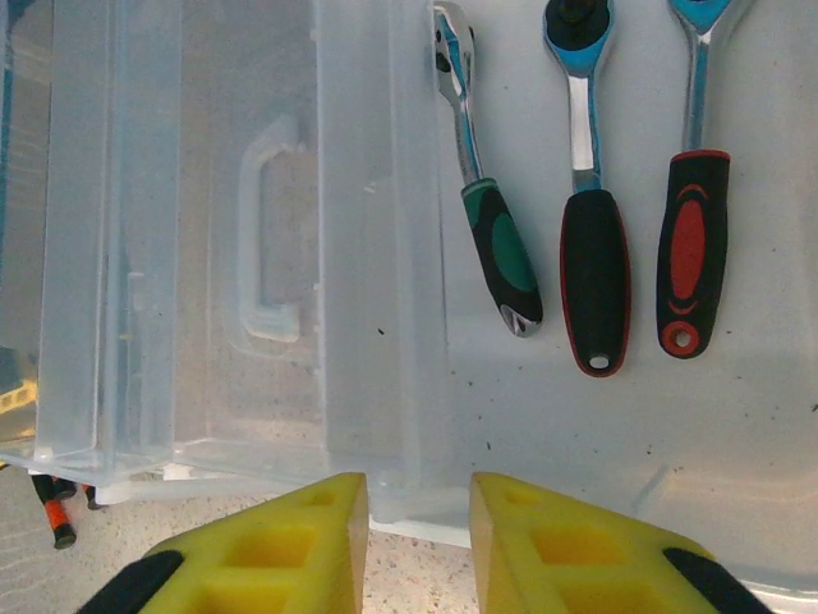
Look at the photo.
### If a tracker's offset is estimated x minus true x (rightward positive), and it put the estimate on the red-and-black grip at (694, 229) when the truth was the green-and-black grip at (501, 250), is the offset negative or positive?
positive

### Sliding the green-and-black grip at (501, 250) straight sideways in the image until it meets the red-and-black grip at (694, 229), which direction would it travel: left or right?
right

